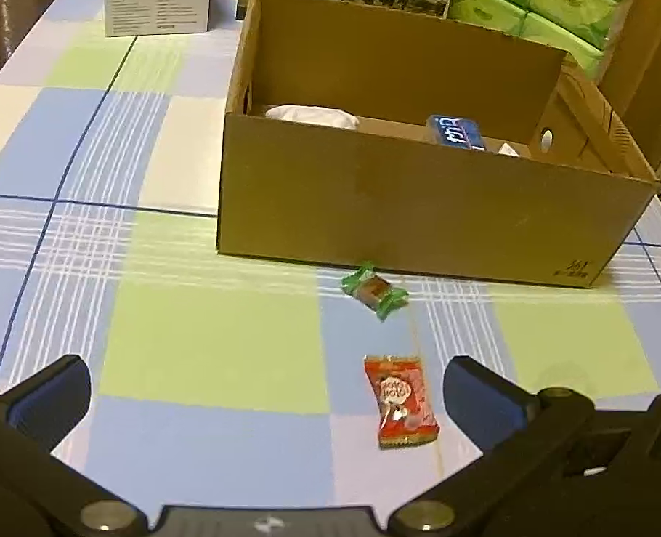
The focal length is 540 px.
**Question:** what depth is the open cardboard box @ column 428, row 211 at
**Answer:** 38.5 cm

**Question:** I need to know which is nearer the camera, the green-wrapped candy @ column 374, row 288 or the red candy packet @ column 397, row 401.
**Answer:** the red candy packet

**Question:** Estimate, in the real 3D scene, the distance from the spot at column 195, row 421 to the green-wrapped candy @ column 374, row 288.
**Answer:** 16.6 cm

**Question:** How far does the camera sit from the spot at column 533, row 429?
**Answer:** 8.6 cm

**Question:** The spot at column 11, row 261 and the spot at column 595, row 296: which of them is farther from the lens?
**Answer:** the spot at column 595, row 296

**Question:** Depth estimate for the blue packet @ column 457, row 131, please.
**Answer:** 53.2 cm

**Question:** Could you check which is nearer to the camera, the spot at column 87, row 123 or the spot at column 195, row 421?
**Answer:** the spot at column 195, row 421

**Question:** Can you tell how far the spot at column 149, row 319 is from the camera?
**Answer:** 36.5 cm

